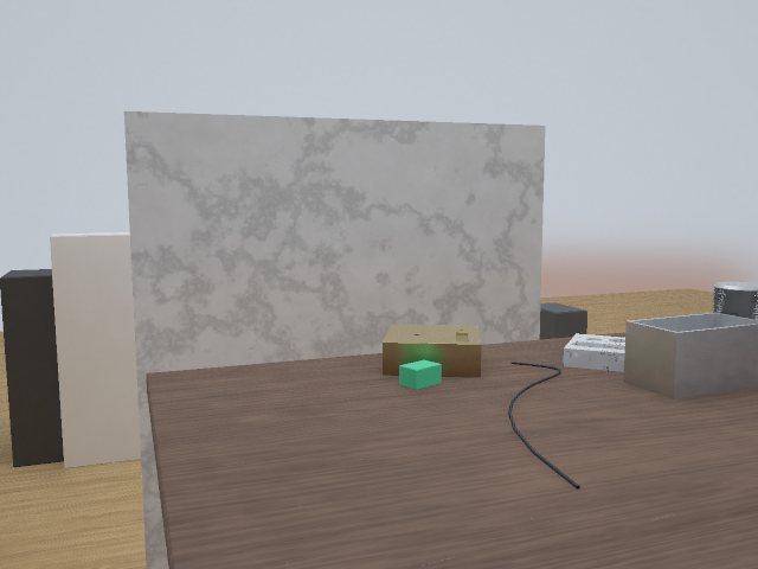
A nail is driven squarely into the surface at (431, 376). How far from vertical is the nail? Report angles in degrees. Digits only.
90
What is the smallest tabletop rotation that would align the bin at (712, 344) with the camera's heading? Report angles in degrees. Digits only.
67
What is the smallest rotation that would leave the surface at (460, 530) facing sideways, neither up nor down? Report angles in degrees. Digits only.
90
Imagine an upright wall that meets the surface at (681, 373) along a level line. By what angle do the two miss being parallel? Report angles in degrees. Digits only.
0
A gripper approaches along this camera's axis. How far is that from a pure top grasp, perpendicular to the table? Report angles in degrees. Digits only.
83
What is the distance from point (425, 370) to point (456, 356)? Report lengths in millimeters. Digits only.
70
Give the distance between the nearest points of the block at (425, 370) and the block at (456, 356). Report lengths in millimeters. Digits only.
14
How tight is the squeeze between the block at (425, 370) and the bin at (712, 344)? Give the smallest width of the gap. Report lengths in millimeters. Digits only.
245
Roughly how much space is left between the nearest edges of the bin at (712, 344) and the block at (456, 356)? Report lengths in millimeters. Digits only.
190
